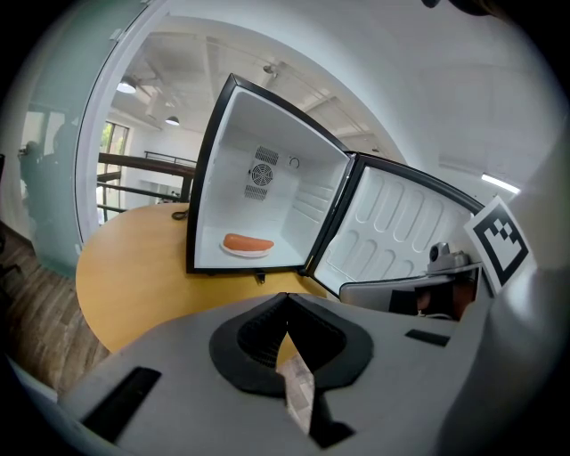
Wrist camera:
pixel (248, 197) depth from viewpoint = 0.507 m
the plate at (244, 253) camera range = 0.409 m
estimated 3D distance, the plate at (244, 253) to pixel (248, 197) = 0.222 m
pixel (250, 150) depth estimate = 0.431 m
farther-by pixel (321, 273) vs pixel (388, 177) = 0.105 m
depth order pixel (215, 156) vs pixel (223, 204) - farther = Pixel (223, 204)
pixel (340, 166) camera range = 0.407 m
